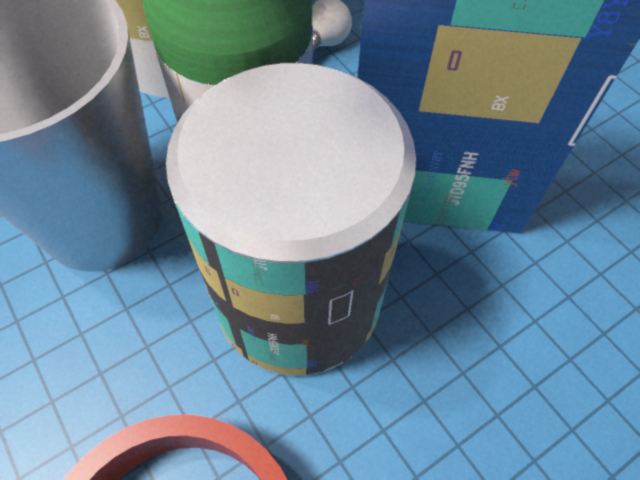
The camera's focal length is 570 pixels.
**Question:** What distance is there between the bulb at pixel <330, 23> and the can at pixel <293, 209>?
**Answer:** 205 millimetres

**Question:** depth of the can at pixel <293, 209>
**Answer:** 156 millimetres

**Question:** Distance from the spot at <403, 49> to the spot at <492, 114>?
**Answer:** 45 millimetres

**Question:** Let me know the depth of the bulb at pixel <330, 23>.
**Answer:** 325 millimetres

**Question:** Is the spot at <403, 49> or the spot at <351, 65> the nearer one?
**Answer:** The spot at <403, 49>

**Question:** How far is the spot at <111, 328> from where the picture was taken?
**Answer:** 254 millimetres

